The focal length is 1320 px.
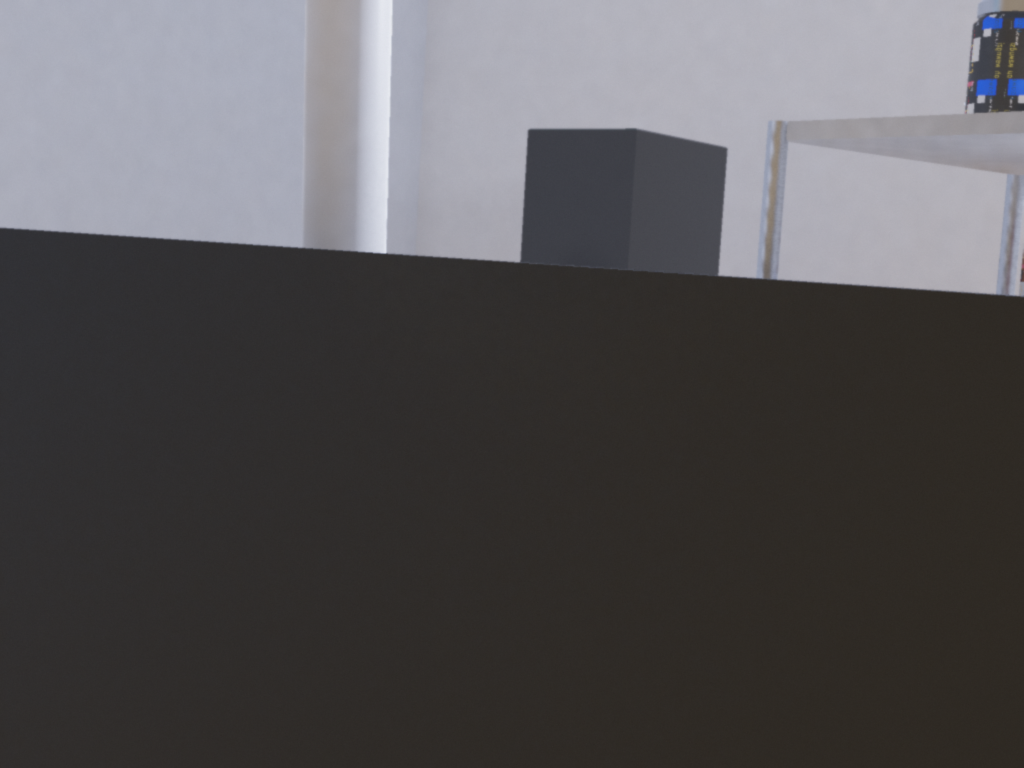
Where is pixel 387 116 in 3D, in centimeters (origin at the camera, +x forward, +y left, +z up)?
(106.9, 10.1, 21.6)

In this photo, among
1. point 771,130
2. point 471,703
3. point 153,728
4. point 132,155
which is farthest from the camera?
point 132,155

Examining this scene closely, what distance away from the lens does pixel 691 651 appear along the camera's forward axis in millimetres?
701

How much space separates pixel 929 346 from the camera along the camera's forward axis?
0.62 meters

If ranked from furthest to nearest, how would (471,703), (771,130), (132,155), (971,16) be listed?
(971,16)
(132,155)
(771,130)
(471,703)

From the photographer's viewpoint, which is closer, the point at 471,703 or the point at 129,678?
the point at 471,703

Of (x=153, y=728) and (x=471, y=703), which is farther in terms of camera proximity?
(x=153, y=728)

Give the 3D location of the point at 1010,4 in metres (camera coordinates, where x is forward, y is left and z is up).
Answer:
(1.170, -0.441, 0.336)

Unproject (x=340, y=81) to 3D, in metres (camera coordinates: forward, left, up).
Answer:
(1.035, 0.134, 0.237)

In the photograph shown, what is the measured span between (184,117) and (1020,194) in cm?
309.5

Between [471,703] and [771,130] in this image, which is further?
[771,130]

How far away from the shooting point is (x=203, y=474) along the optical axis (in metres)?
0.91

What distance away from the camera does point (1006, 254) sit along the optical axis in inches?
58.49

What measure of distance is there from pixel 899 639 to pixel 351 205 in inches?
22.98

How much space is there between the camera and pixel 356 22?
3.378 feet

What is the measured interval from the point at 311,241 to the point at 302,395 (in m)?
0.24

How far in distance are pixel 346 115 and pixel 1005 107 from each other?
0.59 metres

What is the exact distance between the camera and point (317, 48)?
3.406 feet

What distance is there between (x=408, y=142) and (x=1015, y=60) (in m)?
4.22

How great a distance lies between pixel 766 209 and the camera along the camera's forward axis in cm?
121.7

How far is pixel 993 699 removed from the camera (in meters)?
0.61

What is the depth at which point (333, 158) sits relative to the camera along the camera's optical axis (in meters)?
1.04

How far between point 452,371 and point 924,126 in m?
0.53
